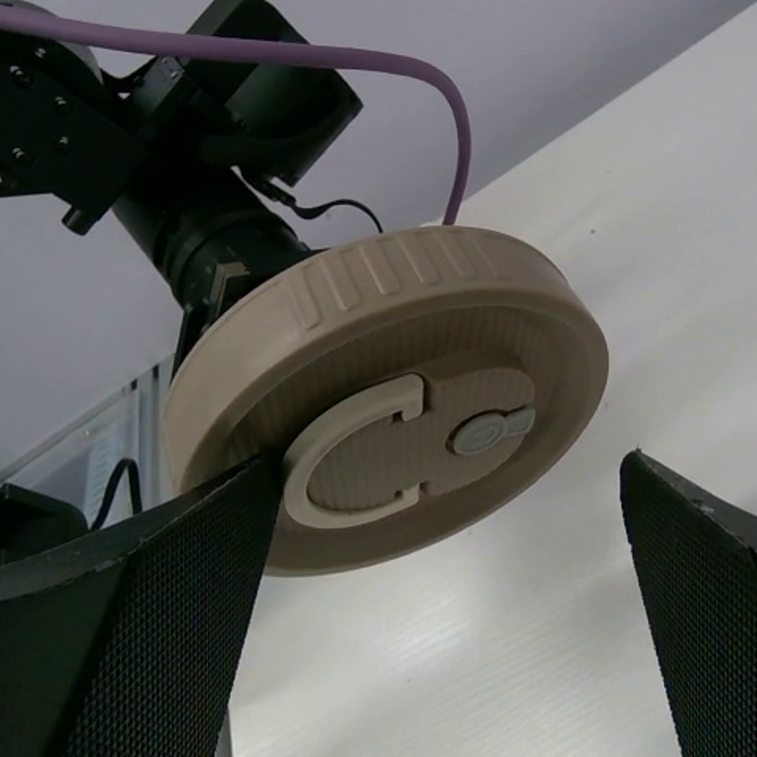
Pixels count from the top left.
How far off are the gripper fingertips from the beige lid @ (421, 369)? 24 mm.
